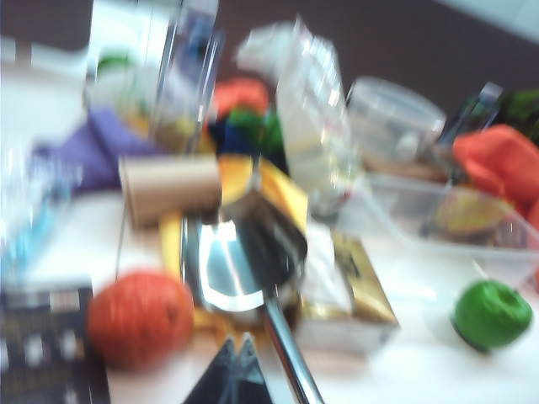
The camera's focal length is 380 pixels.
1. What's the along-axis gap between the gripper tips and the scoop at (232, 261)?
219 millimeters.
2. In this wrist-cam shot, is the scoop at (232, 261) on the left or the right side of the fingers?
Left.
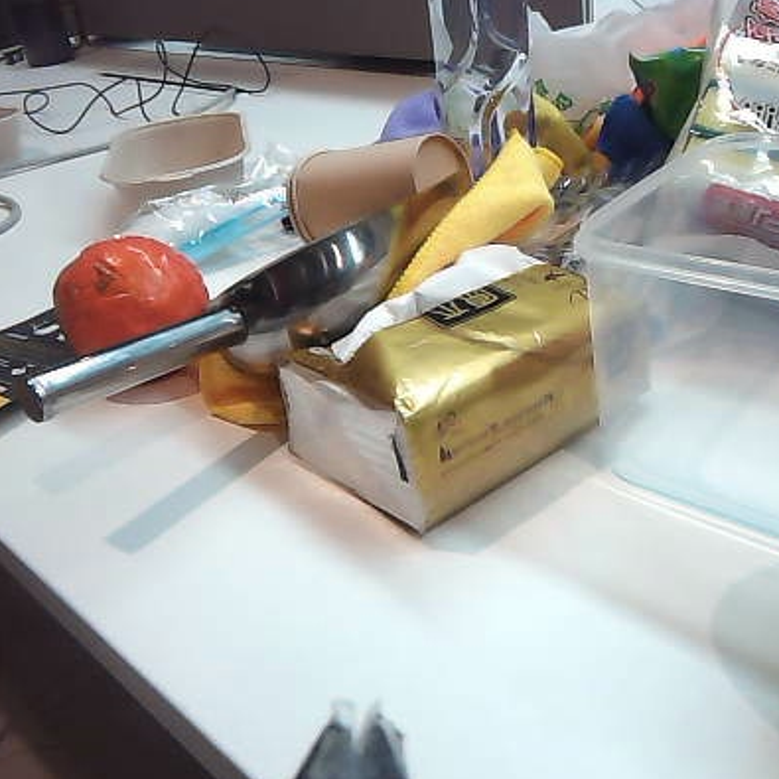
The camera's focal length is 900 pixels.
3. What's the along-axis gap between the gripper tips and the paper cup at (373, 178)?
449 millimeters.
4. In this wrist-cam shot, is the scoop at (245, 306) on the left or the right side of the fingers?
Left.
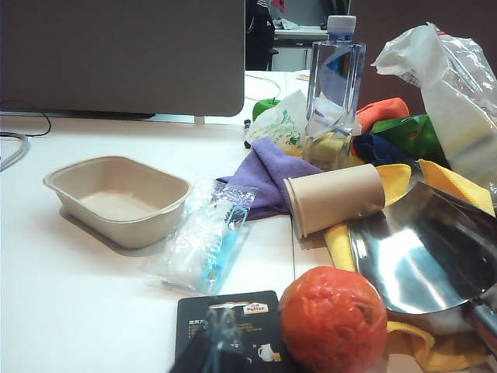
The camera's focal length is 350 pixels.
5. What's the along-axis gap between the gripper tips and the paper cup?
246 millimeters.
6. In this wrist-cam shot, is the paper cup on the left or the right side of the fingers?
Right.
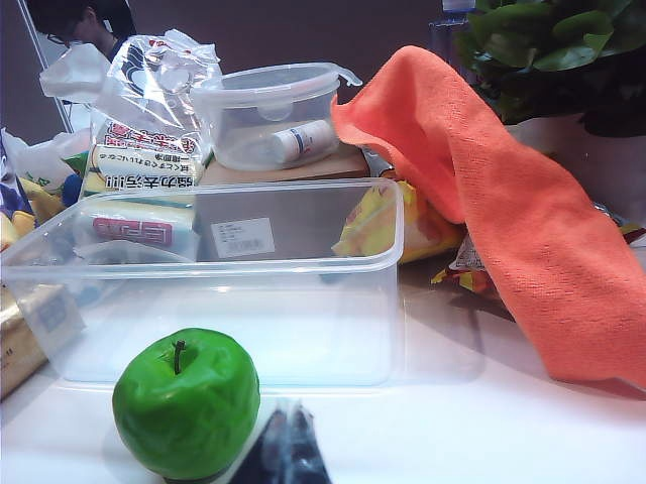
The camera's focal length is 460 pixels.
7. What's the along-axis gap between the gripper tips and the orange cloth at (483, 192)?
212 millimeters.
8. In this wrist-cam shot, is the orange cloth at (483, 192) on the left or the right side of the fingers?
Right.
